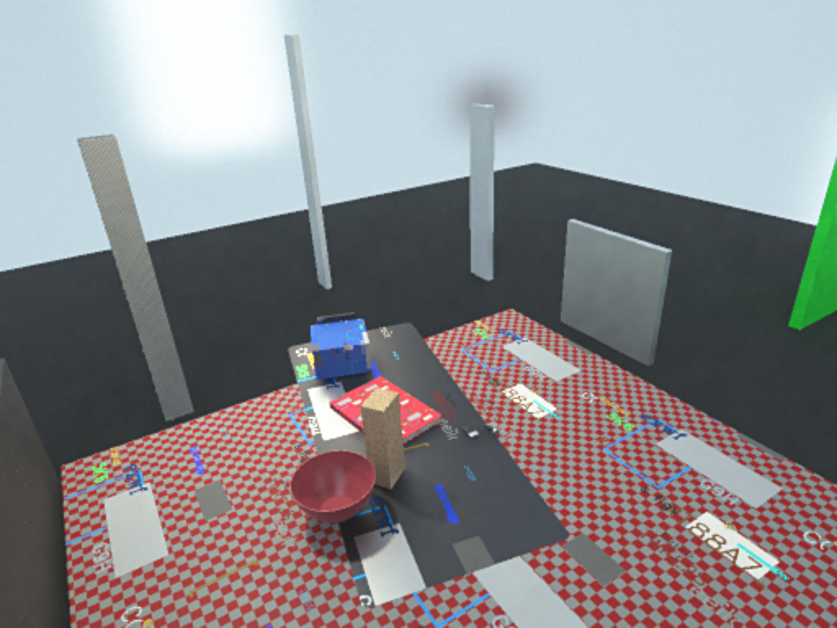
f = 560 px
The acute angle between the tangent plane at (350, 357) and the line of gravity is 0 deg.
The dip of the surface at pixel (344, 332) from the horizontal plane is 0 deg.
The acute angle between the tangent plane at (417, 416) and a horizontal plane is 1 deg.
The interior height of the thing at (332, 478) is 56 millimetres.
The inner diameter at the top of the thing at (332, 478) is 114 millimetres.
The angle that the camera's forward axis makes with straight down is 63 deg.
